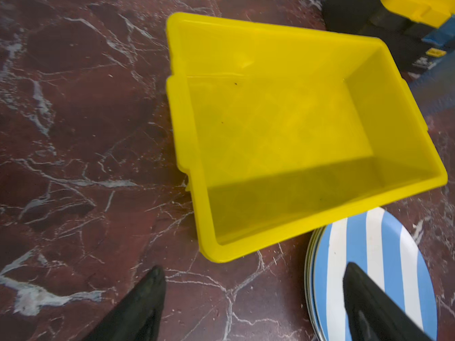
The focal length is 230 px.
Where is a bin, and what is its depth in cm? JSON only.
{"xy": [303, 142], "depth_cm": 37.1}
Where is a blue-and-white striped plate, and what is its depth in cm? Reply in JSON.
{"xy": [368, 240], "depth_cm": 32.9}
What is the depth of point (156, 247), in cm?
25.4
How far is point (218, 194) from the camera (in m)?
0.291
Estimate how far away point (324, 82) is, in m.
0.445
